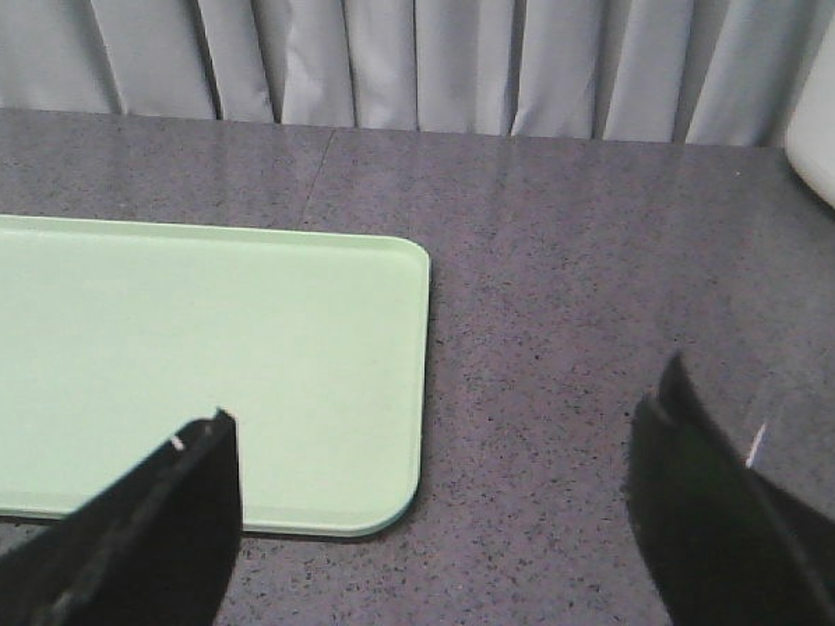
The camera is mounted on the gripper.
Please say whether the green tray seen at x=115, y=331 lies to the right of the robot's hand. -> no
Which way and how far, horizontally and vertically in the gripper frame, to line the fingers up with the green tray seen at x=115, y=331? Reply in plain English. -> It's 199 mm to the left and 122 mm down.
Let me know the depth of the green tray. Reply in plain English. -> Close to 450 mm.
